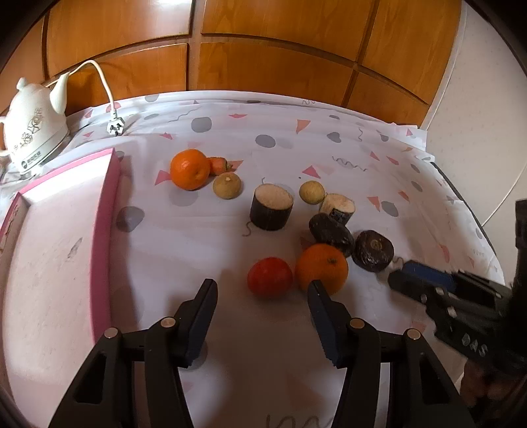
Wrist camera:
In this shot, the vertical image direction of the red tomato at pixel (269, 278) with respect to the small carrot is down.
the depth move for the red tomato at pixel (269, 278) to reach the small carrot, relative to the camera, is farther
